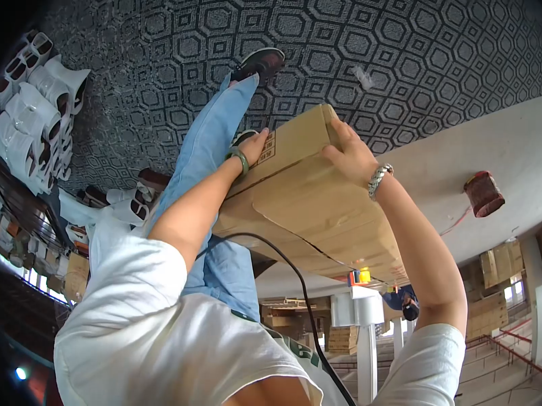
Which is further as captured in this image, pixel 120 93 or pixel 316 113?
pixel 120 93

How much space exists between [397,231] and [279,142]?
0.981 feet

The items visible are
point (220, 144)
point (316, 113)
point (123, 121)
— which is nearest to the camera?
point (316, 113)

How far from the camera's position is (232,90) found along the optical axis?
54.4 centimetres

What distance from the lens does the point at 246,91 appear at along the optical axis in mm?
582

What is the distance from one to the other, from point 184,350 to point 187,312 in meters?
0.05

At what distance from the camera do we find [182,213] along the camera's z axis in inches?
11.92

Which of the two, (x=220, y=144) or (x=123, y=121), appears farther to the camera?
(x=123, y=121)

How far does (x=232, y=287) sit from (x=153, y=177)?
87.4 centimetres

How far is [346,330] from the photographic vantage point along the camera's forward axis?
5100 mm

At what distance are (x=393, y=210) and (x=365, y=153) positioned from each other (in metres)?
0.10

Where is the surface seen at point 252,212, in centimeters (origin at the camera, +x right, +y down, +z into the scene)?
(-3.8, 1.9, 43.1)

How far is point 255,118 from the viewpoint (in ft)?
2.65

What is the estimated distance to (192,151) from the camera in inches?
17.49

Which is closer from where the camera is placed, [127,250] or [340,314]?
[127,250]

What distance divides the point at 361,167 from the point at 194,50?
66.7 centimetres

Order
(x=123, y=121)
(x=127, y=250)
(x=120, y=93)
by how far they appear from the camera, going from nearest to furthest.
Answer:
1. (x=127, y=250)
2. (x=120, y=93)
3. (x=123, y=121)

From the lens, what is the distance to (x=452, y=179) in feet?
3.80

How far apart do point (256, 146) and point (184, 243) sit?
0.859 ft

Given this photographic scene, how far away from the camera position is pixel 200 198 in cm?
34.1

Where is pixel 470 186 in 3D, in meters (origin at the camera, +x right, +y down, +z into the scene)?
(1.351, -0.121, 0.934)

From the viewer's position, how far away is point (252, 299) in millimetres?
537

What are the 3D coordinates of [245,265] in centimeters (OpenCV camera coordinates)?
(-7.7, 18.1, 59.1)
